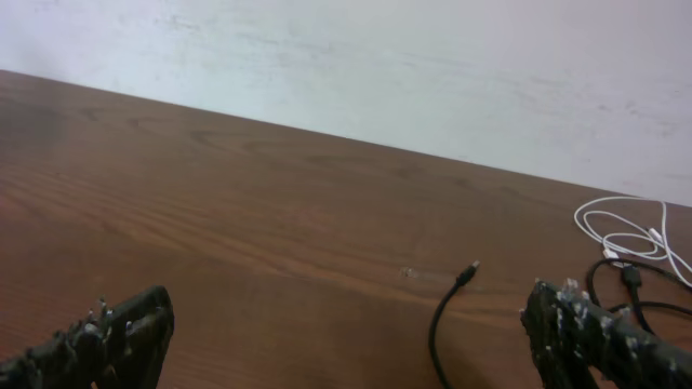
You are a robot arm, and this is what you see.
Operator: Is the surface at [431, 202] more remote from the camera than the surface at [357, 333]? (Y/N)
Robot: Y
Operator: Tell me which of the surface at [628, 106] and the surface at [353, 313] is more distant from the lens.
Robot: surface at [628, 106]
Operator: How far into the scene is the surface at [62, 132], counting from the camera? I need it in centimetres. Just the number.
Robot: 50.8
